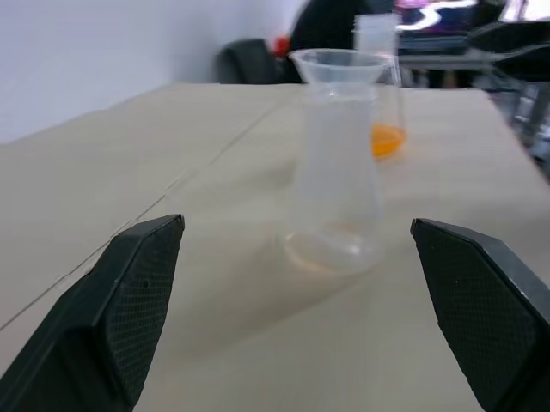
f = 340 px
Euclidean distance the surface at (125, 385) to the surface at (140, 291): 1.8 cm
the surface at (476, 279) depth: 7.1 cm
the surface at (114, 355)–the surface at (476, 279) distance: 7.3 cm
